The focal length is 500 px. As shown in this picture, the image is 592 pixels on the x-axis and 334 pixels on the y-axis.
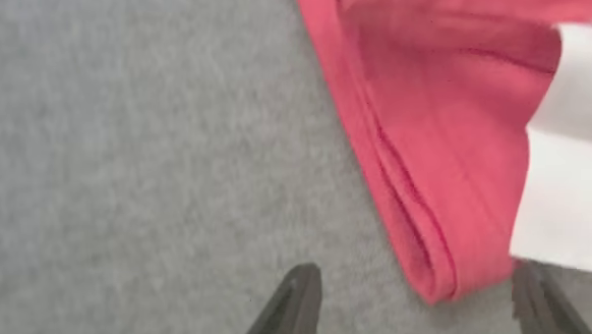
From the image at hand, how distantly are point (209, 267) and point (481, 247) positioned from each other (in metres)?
0.063

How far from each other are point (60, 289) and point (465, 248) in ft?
0.285

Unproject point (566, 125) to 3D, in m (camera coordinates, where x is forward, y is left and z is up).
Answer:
(0.115, -0.066, 0.011)

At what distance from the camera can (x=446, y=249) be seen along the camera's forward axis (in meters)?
0.113

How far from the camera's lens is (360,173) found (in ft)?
0.416

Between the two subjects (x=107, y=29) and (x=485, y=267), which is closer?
(x=485, y=267)

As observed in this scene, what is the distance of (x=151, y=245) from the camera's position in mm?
116

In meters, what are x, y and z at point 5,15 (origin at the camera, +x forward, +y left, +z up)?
(0.132, 0.064, 0.033)

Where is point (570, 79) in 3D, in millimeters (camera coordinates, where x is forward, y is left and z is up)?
(109, -64, 21)

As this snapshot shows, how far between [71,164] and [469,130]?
0.303 ft

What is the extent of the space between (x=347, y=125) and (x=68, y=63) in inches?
2.52

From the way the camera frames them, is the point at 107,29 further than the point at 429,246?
Yes

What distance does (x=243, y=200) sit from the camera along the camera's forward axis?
0.121 meters

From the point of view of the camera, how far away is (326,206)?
0.403ft

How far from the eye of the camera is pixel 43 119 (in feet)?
0.406

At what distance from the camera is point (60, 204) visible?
11.7 centimetres

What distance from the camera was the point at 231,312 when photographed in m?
0.113

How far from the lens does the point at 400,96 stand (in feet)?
0.418

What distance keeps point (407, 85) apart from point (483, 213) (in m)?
0.038
